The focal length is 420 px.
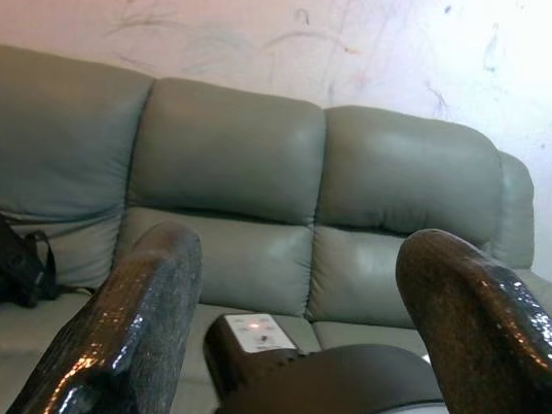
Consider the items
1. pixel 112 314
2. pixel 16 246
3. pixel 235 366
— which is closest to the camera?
pixel 112 314

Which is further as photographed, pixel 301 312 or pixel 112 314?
pixel 301 312

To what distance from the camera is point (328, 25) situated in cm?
119.6

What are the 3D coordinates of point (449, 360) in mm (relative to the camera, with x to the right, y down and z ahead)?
(33, 29, 80)

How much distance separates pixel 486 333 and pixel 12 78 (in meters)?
1.09

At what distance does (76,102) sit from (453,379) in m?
1.02

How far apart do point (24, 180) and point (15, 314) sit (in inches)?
11.38

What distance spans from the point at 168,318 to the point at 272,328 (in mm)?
371

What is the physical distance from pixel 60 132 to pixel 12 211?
20.7 cm

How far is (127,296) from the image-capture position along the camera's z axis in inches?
2.62

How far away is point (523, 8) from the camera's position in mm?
1232

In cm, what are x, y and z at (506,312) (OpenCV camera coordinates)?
(3.7, 1.7, 6.6)

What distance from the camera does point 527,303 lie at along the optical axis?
6.7 cm

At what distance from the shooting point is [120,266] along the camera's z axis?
75 millimetres

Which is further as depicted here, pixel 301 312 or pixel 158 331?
pixel 301 312

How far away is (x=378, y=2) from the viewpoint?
1.19m

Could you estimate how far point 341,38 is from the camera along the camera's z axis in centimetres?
121.0

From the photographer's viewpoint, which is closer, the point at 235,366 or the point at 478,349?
the point at 478,349

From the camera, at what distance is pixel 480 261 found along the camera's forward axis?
0.260ft

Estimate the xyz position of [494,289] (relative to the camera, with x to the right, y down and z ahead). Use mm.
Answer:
(37, 14, 70)

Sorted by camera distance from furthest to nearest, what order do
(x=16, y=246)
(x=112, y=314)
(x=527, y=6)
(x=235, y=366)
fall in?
(x=527, y=6) → (x=16, y=246) → (x=235, y=366) → (x=112, y=314)

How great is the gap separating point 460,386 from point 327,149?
99.6cm

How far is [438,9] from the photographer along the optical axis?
1.21 meters
